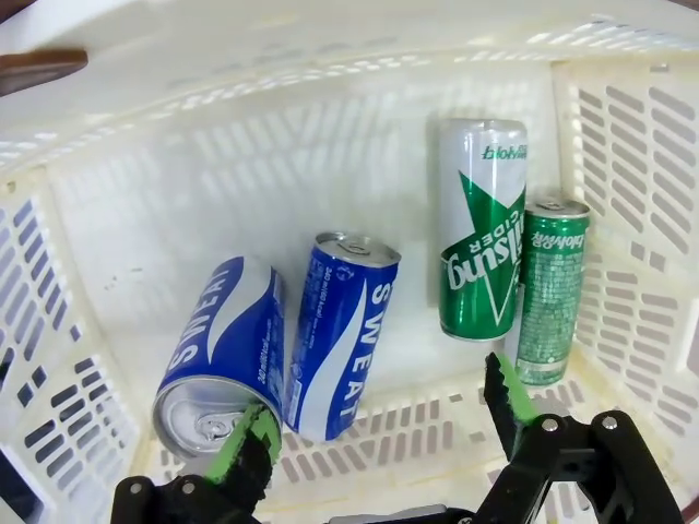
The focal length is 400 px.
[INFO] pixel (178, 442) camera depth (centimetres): 13.6
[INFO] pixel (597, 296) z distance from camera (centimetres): 24.4
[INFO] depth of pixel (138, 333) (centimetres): 26.2
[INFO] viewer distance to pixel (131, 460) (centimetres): 25.0
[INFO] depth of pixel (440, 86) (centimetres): 22.5
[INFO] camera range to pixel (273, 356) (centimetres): 17.0
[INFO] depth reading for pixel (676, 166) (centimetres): 14.8
